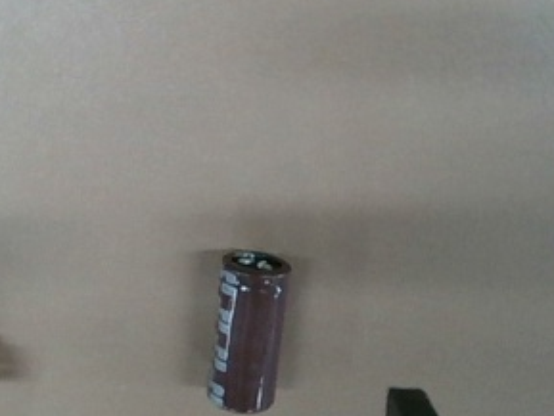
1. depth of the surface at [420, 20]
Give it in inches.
about 12.1 inches
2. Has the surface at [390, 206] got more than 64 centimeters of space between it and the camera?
no
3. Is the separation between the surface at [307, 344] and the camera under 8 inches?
no
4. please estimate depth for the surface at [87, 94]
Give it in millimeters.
about 309 millimeters
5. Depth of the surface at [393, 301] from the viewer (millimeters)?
about 336 millimeters
